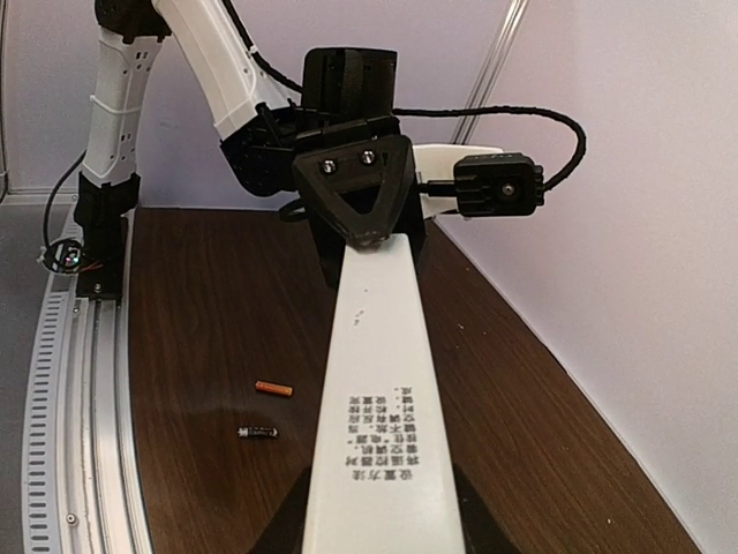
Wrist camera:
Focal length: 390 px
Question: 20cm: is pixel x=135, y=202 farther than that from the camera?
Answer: Yes.

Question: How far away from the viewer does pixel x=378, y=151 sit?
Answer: Roughly 19.8cm.

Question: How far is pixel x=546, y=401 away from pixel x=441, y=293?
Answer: Roughly 28.1cm.

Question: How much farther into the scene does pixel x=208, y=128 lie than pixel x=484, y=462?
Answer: Roughly 19.3cm.

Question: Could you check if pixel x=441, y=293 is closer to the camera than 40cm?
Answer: No.

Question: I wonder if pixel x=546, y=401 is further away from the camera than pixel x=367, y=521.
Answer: Yes.

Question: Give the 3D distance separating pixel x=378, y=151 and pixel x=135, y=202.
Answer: Roughly 43.1cm.

